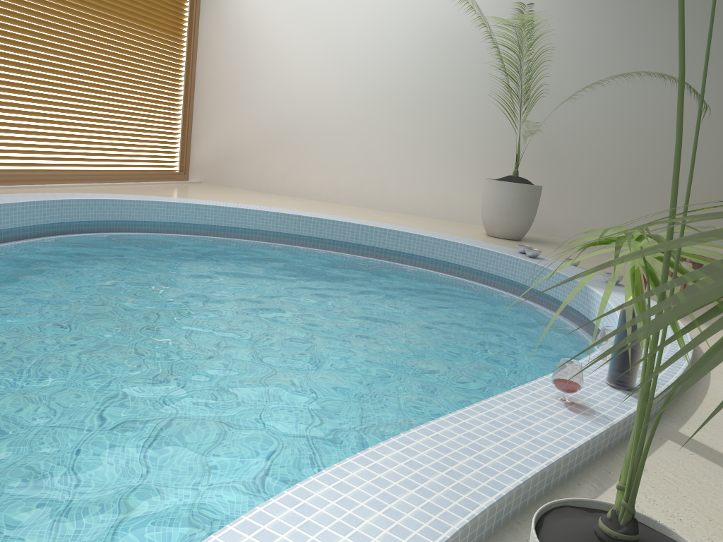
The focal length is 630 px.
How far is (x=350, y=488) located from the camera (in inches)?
55.5

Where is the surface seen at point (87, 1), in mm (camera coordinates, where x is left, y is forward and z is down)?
(3197, 7317, -3156)

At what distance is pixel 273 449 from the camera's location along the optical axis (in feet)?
7.34

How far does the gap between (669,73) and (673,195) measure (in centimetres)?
757

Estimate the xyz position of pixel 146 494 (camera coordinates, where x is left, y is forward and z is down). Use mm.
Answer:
(642, 1871, 668)

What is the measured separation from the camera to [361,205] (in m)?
8.72

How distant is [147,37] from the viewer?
8514mm

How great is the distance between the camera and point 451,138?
821 cm

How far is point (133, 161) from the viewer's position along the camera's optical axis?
28.3 ft

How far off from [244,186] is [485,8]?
13.5 ft

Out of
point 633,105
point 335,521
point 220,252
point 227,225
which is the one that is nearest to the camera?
point 335,521

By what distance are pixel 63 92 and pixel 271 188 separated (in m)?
2.97

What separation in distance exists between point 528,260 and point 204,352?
3.05 meters

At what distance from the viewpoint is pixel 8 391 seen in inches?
95.6

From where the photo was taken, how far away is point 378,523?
4.24ft

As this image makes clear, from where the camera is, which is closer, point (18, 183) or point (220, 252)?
point (220, 252)

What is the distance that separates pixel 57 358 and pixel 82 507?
122 centimetres

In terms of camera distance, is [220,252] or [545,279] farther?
[220,252]

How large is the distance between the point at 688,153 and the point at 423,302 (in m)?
4.60

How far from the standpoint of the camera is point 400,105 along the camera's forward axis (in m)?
8.35

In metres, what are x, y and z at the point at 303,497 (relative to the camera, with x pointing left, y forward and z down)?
(0.13, 1.35, 0.49)

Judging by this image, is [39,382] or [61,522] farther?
[39,382]

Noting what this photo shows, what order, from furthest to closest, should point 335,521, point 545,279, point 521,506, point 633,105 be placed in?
1. point 633,105
2. point 545,279
3. point 521,506
4. point 335,521
